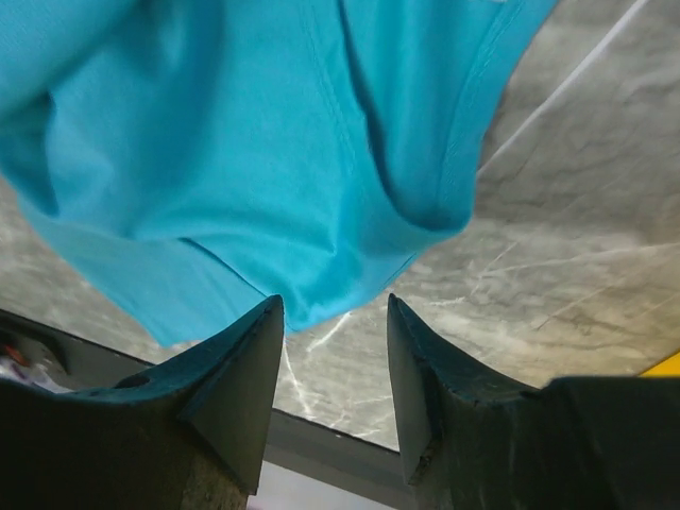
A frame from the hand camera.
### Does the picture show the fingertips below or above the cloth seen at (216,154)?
Below.

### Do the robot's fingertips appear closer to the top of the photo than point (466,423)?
Yes.

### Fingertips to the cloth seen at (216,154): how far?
Approx. 8.9 centimeters.

